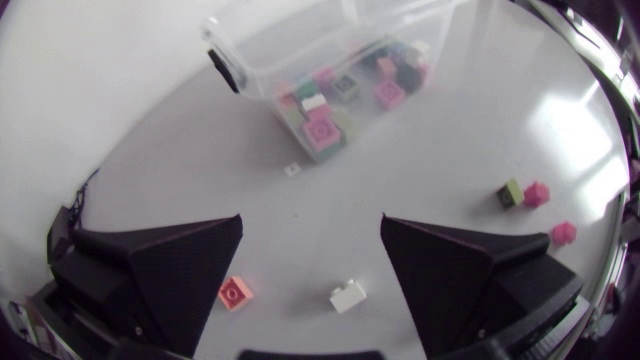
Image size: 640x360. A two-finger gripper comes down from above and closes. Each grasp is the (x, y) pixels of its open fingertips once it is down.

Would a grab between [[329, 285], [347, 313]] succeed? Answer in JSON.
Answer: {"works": true}

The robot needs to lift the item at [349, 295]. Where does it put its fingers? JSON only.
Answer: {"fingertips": [[337, 277], [358, 310]]}

